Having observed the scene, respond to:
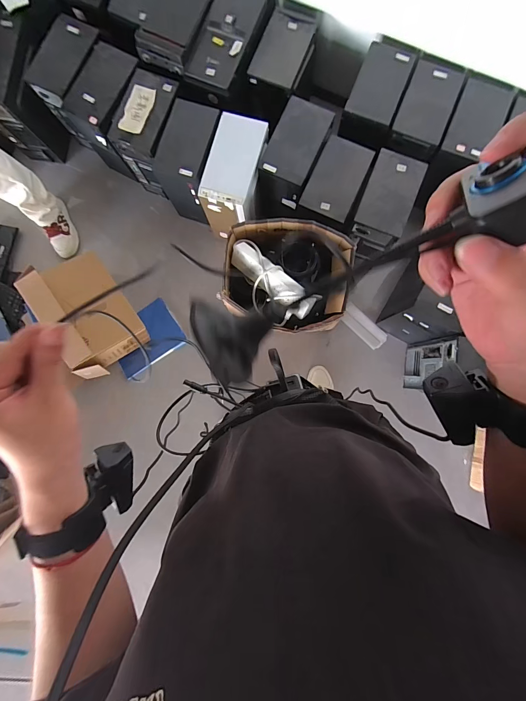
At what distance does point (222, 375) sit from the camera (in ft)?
0.721

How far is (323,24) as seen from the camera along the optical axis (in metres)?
1.284

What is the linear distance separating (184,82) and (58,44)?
1.634ft

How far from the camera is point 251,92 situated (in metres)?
1.186

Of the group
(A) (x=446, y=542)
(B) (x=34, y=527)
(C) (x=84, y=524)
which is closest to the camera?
(A) (x=446, y=542)

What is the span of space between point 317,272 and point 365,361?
48.4 cm

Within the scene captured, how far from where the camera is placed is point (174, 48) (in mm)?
1134

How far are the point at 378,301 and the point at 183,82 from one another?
3.622ft

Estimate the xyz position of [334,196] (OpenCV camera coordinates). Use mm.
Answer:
(250, -534, 1140)

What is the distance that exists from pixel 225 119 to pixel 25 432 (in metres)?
1.257

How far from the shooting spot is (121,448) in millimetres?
330

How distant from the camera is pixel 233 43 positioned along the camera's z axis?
1154 mm

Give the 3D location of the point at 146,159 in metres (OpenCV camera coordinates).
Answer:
(-0.440, -0.720, 1.235)

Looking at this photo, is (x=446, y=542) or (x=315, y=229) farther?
(x=315, y=229)

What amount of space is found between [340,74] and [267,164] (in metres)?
0.608

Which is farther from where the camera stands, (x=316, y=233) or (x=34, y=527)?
(x=316, y=233)

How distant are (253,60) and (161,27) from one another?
1.067 feet

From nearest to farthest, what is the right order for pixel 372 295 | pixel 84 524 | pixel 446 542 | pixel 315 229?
pixel 446 542, pixel 84 524, pixel 315 229, pixel 372 295

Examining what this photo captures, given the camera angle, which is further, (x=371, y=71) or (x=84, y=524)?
(x=371, y=71)

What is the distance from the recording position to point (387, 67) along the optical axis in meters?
1.177

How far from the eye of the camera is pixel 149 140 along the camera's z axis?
117.8cm

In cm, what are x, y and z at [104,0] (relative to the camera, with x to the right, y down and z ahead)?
(-60.0, -132.3, 123.9)

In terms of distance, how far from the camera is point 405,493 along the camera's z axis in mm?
334
